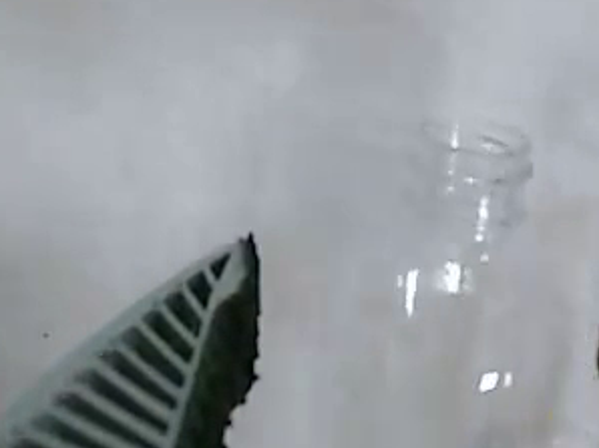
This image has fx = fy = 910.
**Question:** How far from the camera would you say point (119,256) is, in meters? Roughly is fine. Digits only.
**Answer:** 0.18

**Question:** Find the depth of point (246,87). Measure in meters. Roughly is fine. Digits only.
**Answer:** 0.17

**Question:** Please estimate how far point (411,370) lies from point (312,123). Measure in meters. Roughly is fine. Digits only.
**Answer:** 0.06

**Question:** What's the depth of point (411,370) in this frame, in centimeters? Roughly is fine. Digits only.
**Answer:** 19

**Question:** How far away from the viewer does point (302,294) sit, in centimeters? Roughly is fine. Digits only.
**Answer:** 18

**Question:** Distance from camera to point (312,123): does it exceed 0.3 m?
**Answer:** nope

